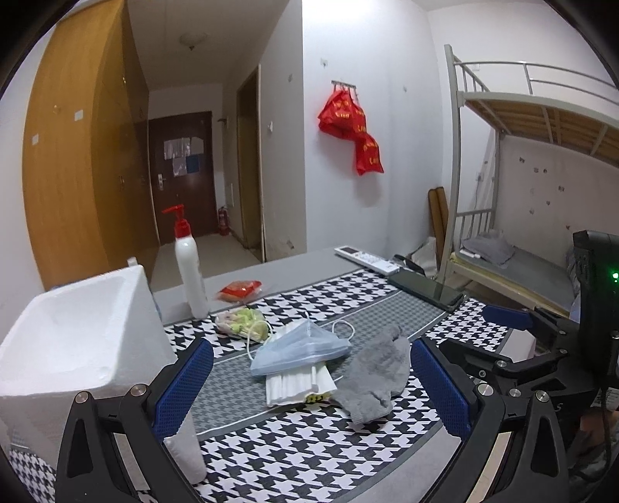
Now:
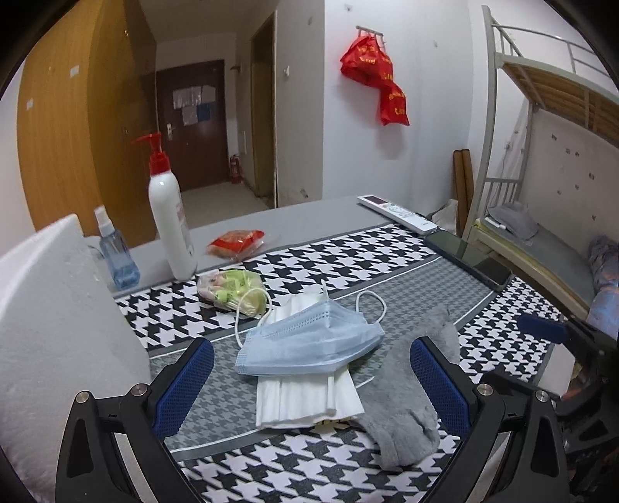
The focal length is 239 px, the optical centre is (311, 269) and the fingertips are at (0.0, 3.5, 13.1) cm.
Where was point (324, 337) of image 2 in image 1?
[307, 342]
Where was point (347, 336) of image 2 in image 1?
[323, 342]
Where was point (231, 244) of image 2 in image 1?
[236, 292]
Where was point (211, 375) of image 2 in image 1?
[231, 379]
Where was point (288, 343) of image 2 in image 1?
[284, 350]
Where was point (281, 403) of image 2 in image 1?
[283, 388]
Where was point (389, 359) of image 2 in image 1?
[355, 362]
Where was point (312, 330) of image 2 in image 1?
[299, 339]
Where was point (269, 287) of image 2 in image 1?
[269, 321]
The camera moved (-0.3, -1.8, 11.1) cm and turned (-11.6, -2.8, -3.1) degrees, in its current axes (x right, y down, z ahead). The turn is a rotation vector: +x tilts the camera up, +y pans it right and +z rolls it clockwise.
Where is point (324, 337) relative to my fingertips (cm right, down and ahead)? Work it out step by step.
In image 1: (307, 342)
Lens distortion: small
Corrected for the turn = (307, 342) rotated by (11.6, 2.8, 3.1) degrees = (316, 292)
Disparity in y = 292 - 337 = -45 px
Pixels from centre = 292 - 269 = 23 px
Depth = (focal length × move down - pixels from centre × move ahead) / disparity = (239 × (-1.8) - 23 × 11.1) / (-45) = (-430.2 - 255.3) / (-45) = -685.5 / (-45) = 15.2 cm
Right of the camera ≈ 0.9 cm
Down from the camera ≈ 4.5 cm
From the fingertips = (right, down, depth) - fingertips = (0.9, 4.5, 15.2) - (0.0, 3.5, 13.1) = (0.9, 1.0, 2.1) cm
Is that point where the fingertips would close? no
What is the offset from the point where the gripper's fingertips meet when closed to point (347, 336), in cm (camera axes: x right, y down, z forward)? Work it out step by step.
In image 1: (323, 342)
Lens distortion: small
Corrected for the turn = (323, 342) rotated by (11.6, 2.8, 3.1) degrees = (332, 293)
Disparity in y = 293 - 336 = -43 px
Pixels from centre = 293 - 269 = 24 px
Depth = (focal length × move down - pixels from centre × move ahead) / disparity = (239 × (-1.8) - 24 × 11.1) / (-43) = (-430.2 - 266.4) / (-43) = -696.6 / (-43) = 16.2 cm
Right of the camera ≈ 2.6 cm
Down from the camera ≈ 4.8 cm
From the fingertips = (right, down, depth) - fingertips = (2.6, 4.8, 16.2) - (0.0, 3.5, 13.1) = (2.6, 1.3, 3.1) cm
Is that point where the fingertips would close? no
